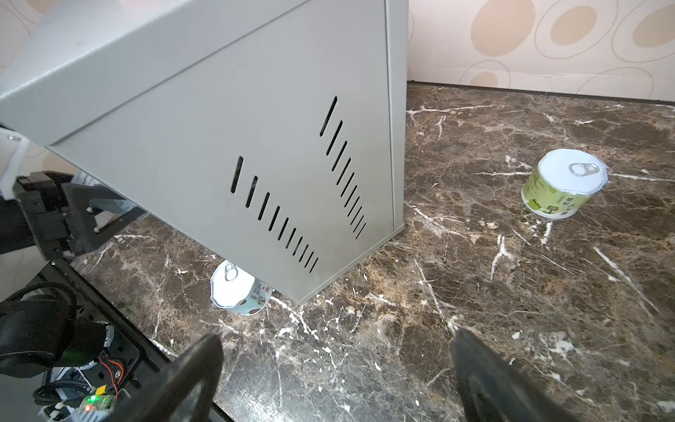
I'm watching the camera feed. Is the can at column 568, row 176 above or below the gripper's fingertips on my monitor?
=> Above.
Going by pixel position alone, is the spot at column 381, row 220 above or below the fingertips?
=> Above.
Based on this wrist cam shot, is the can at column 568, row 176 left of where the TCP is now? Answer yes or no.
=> No.
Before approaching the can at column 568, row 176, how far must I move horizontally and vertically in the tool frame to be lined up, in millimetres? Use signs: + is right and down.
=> 320, 22
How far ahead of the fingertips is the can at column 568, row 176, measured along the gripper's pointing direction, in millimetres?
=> 242
